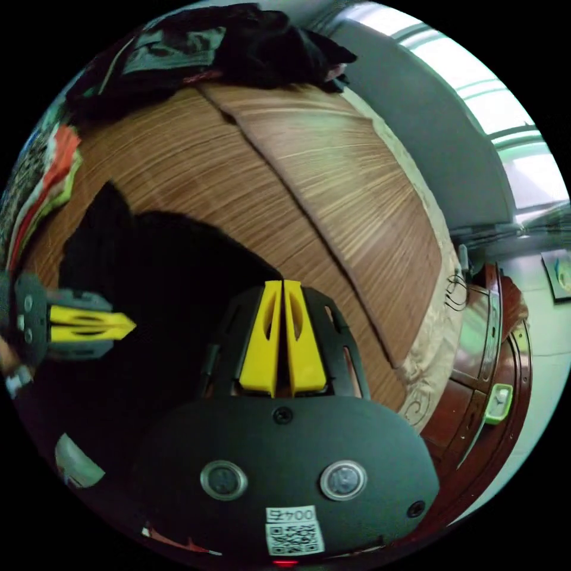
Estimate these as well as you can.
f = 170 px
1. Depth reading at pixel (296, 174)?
334 millimetres
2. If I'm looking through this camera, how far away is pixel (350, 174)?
405 millimetres
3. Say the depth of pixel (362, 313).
384 millimetres
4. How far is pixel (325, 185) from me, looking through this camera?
365 millimetres
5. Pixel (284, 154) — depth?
324 millimetres
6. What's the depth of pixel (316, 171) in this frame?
357 millimetres
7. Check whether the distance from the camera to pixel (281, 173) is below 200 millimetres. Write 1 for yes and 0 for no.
0
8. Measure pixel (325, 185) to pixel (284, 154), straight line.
130 millimetres
